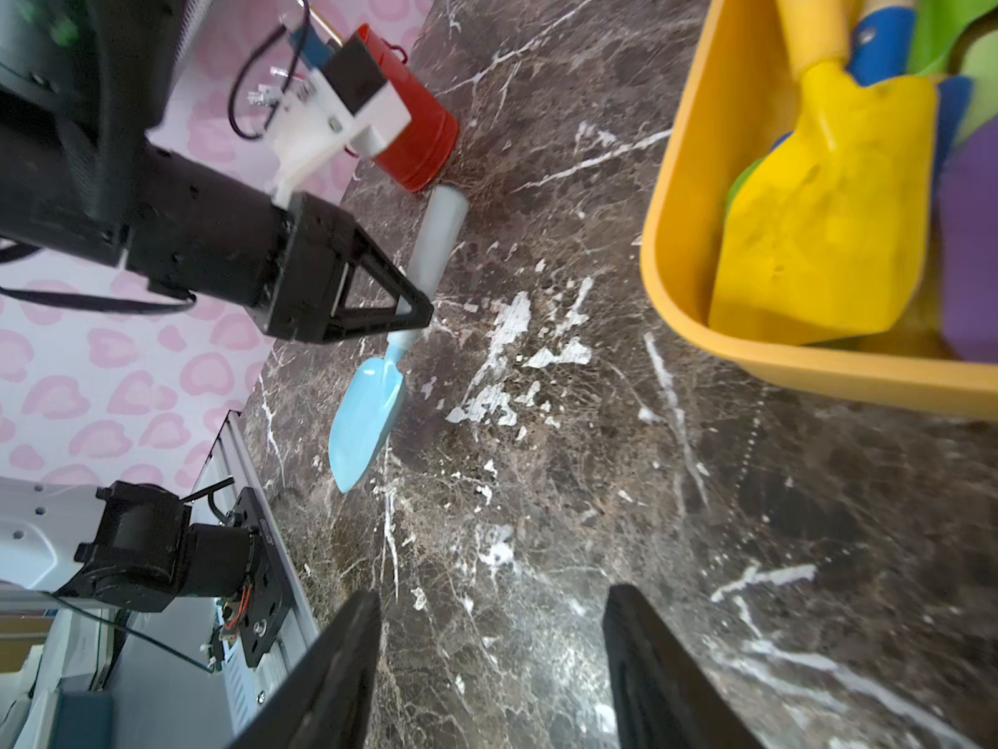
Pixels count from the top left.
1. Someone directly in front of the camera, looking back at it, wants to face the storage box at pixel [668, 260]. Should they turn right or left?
Left.
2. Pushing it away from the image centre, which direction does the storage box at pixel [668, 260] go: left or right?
Right.
